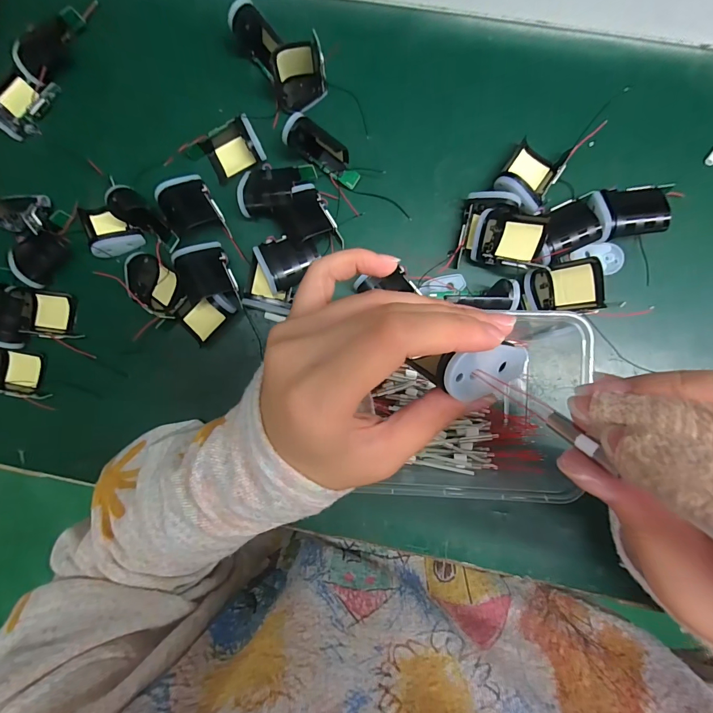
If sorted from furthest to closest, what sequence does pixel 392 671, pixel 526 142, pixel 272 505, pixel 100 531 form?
pixel 526 142, pixel 100 531, pixel 392 671, pixel 272 505

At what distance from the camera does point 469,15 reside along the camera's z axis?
270 mm

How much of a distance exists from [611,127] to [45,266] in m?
0.427

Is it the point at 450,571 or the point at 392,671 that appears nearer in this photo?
the point at 392,671

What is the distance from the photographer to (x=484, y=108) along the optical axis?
0.899ft

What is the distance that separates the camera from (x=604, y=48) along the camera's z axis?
26.3 centimetres

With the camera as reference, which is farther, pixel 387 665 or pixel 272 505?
pixel 387 665

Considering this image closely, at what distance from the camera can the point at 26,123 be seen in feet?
0.943

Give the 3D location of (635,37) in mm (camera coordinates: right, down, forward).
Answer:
(198, -227, 265)

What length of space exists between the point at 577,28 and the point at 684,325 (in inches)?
8.91

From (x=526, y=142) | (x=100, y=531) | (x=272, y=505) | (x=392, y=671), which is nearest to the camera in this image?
(x=272, y=505)

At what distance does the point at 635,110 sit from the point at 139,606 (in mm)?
449

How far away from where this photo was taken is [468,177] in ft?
0.911

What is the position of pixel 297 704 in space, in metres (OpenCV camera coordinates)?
(-0.027, 0.161, 0.172)

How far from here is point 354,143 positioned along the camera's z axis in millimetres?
280

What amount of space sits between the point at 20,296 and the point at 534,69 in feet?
1.354

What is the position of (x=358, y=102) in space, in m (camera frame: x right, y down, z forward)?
(0.001, -0.190, 0.280)

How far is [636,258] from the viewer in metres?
0.265

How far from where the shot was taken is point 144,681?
183 mm

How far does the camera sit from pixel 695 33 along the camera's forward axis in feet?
0.881

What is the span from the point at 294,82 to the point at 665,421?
0.308m

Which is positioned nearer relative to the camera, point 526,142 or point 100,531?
point 100,531

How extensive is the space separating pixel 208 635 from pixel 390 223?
29.8 centimetres
